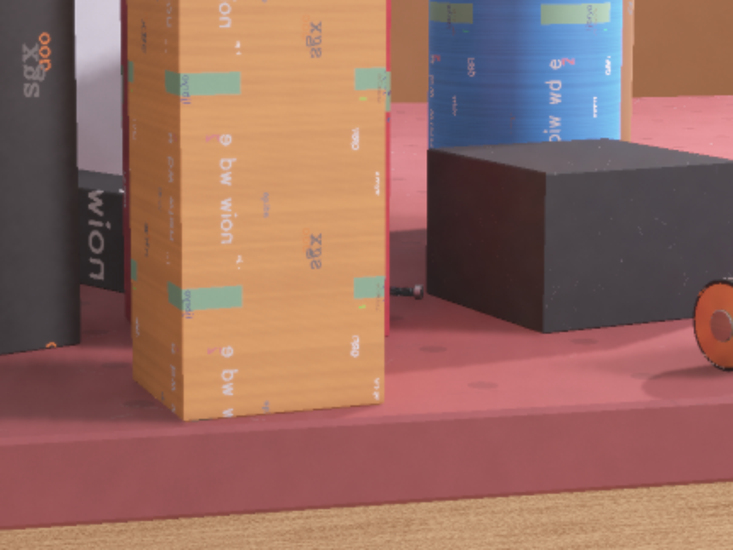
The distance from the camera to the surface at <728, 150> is 138.3 cm.
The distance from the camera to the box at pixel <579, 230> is 76.8 cm.
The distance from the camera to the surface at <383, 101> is 63.7 cm.
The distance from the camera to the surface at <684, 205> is 78.9 cm.
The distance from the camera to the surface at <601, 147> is 84.2 cm.
